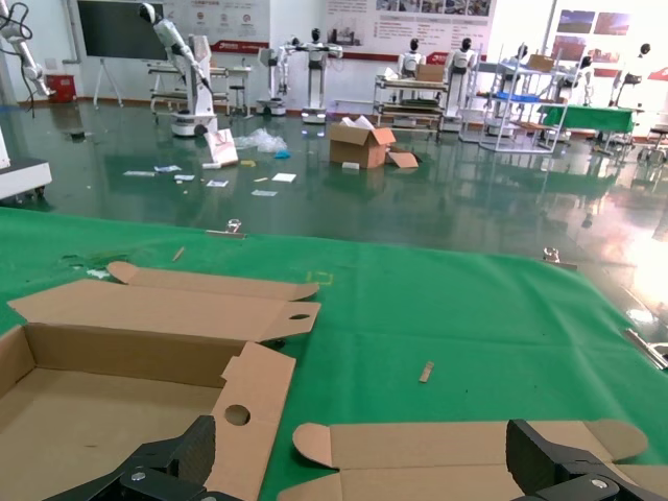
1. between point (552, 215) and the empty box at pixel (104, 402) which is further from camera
Point (552, 215).
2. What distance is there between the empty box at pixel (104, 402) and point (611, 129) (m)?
5.006 m.
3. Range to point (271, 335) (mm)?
423 mm.
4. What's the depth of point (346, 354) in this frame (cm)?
47.0 cm.
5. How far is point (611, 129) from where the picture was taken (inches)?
162.2 in.
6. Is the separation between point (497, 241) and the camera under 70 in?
No.
